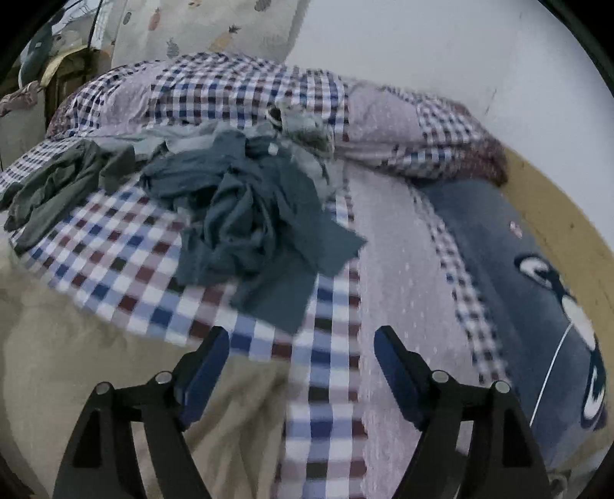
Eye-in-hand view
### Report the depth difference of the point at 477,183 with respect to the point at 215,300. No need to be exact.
37 centimetres

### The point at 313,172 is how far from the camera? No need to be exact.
49 centimetres

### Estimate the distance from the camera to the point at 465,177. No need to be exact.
67 centimetres

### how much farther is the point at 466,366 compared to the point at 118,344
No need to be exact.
13 centimetres

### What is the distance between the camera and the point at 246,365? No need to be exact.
22 centimetres

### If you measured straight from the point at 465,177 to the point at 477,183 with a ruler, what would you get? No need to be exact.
5 centimetres

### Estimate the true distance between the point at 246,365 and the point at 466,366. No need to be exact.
36 centimetres

